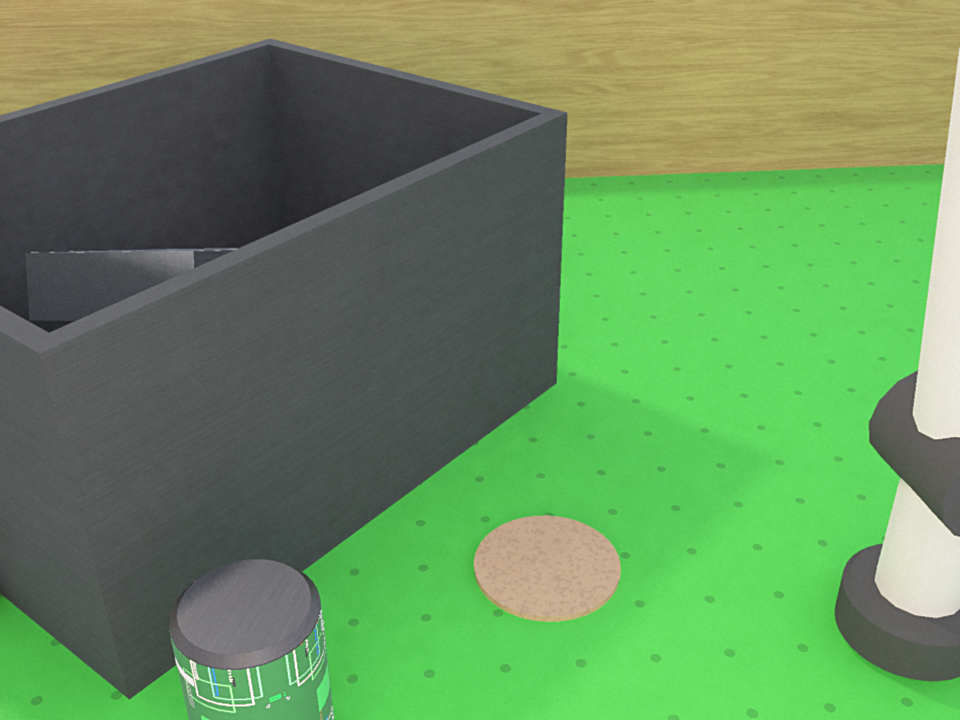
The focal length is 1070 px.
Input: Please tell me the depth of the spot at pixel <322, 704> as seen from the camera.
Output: 49.0 centimeters
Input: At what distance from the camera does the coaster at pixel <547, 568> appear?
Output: 66.0 centimeters
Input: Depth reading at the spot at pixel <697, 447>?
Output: 77.2 centimeters
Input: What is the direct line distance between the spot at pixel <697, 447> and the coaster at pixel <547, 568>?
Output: 17.3 centimeters
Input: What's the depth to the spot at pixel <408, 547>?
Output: 68.3 centimeters
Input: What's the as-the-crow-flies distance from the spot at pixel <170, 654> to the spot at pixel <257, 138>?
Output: 46.2 centimeters
